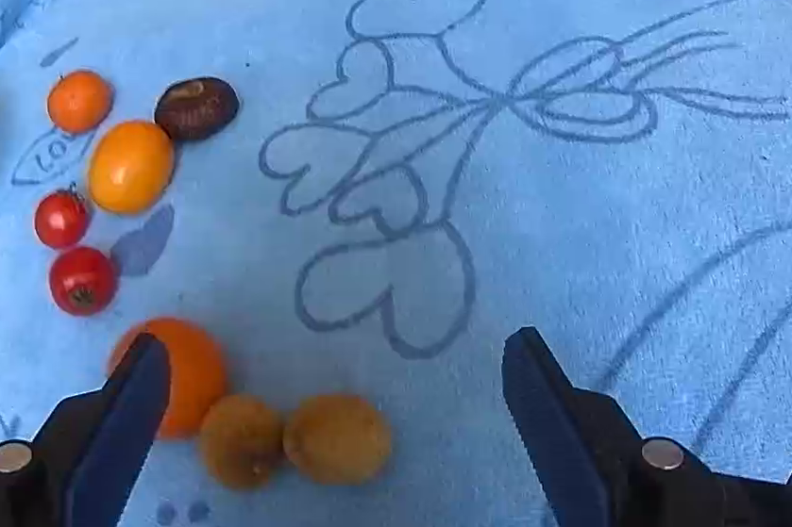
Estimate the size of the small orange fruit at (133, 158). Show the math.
True span: about 4.3 cm
Edges: (112, 212), (149, 121)
Span in pixels = sqrt((149 - 112)^2 + (212 - 121)^2) = 98 px
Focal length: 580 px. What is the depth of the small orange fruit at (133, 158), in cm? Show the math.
Distance from the camera = focal length * true span / span in pixels = 580 * 4.3 / 98 = 25.4 cm
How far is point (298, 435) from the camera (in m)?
0.141
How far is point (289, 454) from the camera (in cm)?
14.2
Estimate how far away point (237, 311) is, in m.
0.199
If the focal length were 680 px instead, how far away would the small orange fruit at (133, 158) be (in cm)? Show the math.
Distance from the camera = focal length * true span / span in pixels = 680 * 4.3 / 98 = 29.8 cm
